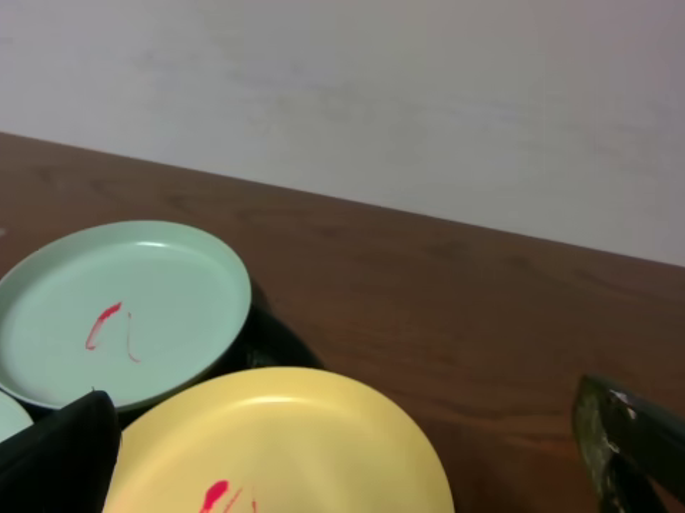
fingertip advance needed to reach the plate @ column 112, row 318:
22 centimetres
lateral correction for the plate @ column 112, row 318:
left
